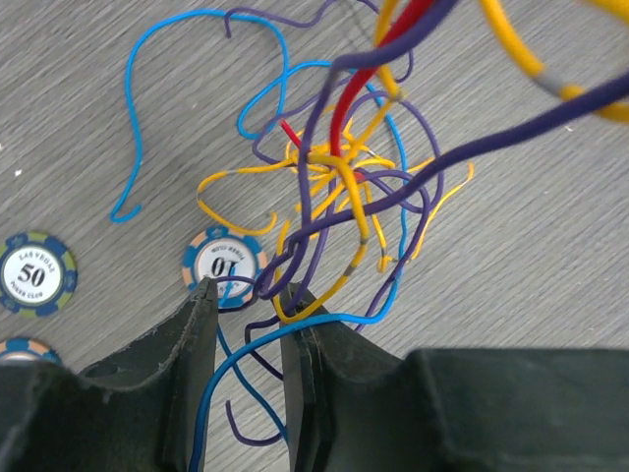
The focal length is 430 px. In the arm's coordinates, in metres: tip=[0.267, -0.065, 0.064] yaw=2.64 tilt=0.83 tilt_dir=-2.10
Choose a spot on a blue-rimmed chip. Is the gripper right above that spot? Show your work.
Blue-rimmed chip: pixel (31, 270)
Going straight down, the gripper lands at: (251, 271)
Offset right in the picture ≈ -0.102 m
Offset up in the picture ≈ 0.000 m
Picture right, in the arm's axes = (cos(yaw), sin(yaw)) = (cos(2.64), sin(2.64)) = (-0.877, 0.481)
Picture up, in the arm's axes = (-sin(yaw), cos(yaw)) = (-0.481, -0.877)
Move = offset right · picture right + offset up · picture up = -0.102 · (-0.877, 0.481) + 0.000 · (-0.481, -0.877) = (0.089, -0.049) m
Target = tip + move = (0.267, -0.065) + (0.089, -0.049) = (0.356, -0.114) m
Distance to move = √(0.089² + (-0.049)²) = 0.102 m
Lined up (within 0.02 m)? 0.102 ≥ 0.02, so no
